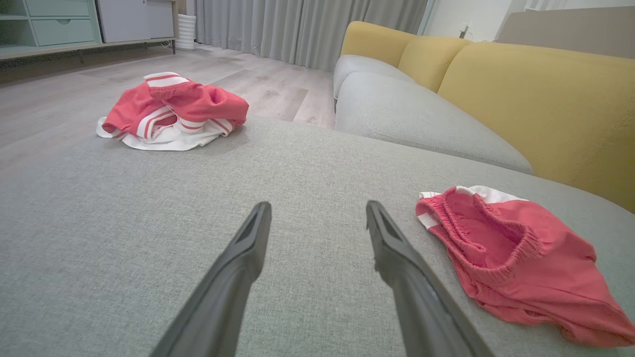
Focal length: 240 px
the camera and the surface at <315, 202> less than 10 cm apart? Answer yes or no.
no
The surface at <351, 144> is how far from the surface at <468, 286> (centimeters)?
28.1 cm
What's the depth to the surface at <113, 133> (centimeters)?
30.5 cm
Which of the surface at <351, 144> and the surface at <468, 286> is the camera farther from?
the surface at <351, 144>
Compare the depth of the surface at <277, 256> and the surface at <246, 49>; which is closer to the camera?
the surface at <277, 256>
Measure how far the surface at <208, 229> and the surface at <113, 133> are from each other. (in centimeters)
21.7 cm
The surface at <208, 229> is how far from the camera (centimeters)?
21.6 cm
